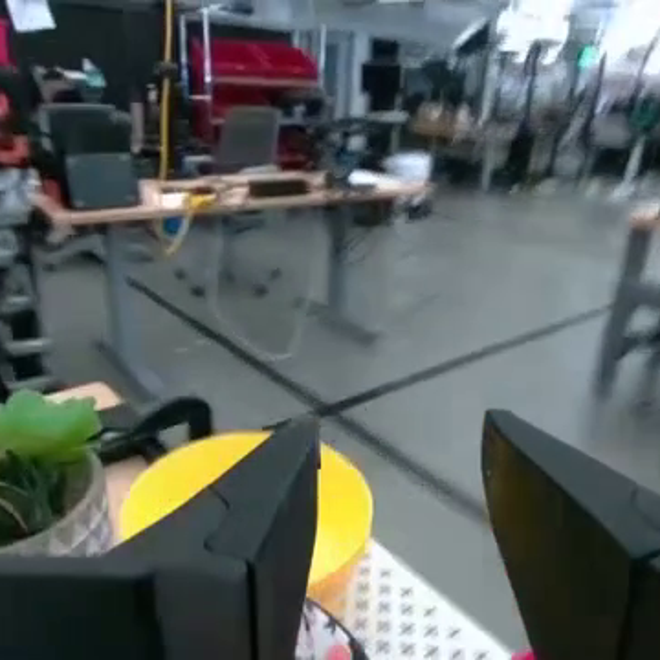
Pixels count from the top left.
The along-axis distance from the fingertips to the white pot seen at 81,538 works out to 20.9 centimeters.
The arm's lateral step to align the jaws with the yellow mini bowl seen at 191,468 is 9.2 centimeters left.
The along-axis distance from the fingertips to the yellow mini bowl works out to 18.2 centimeters.
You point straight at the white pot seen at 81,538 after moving 17.4 centimeters left and 19.6 centimeters down.
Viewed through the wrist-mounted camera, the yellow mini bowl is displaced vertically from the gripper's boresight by 12.7 centimeters down.
